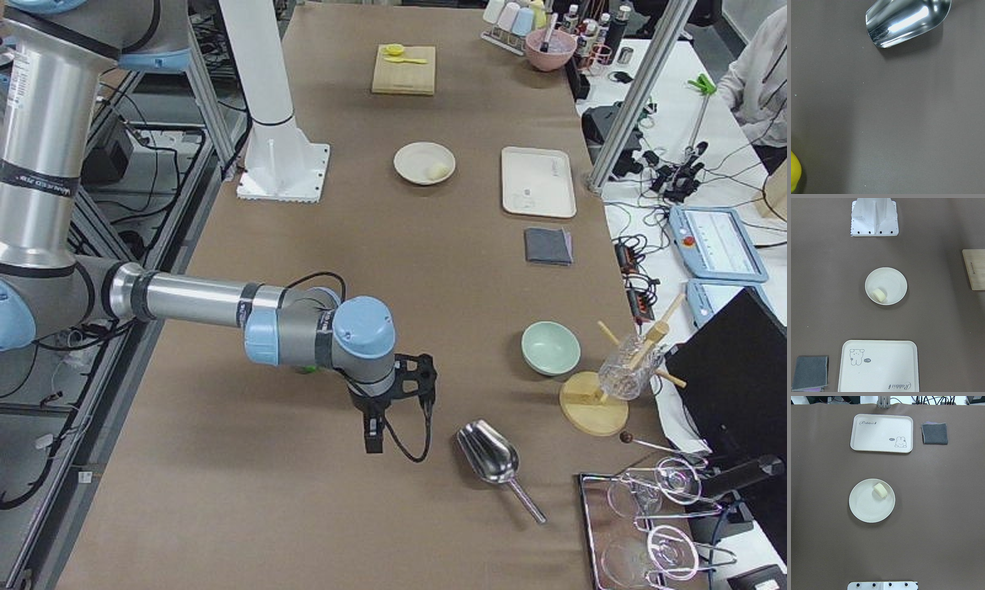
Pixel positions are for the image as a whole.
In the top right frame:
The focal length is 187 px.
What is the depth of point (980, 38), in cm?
34.6
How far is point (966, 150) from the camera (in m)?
0.34
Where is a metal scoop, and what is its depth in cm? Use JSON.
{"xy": [906, 22], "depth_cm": 31.4}
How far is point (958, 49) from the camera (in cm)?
34.3
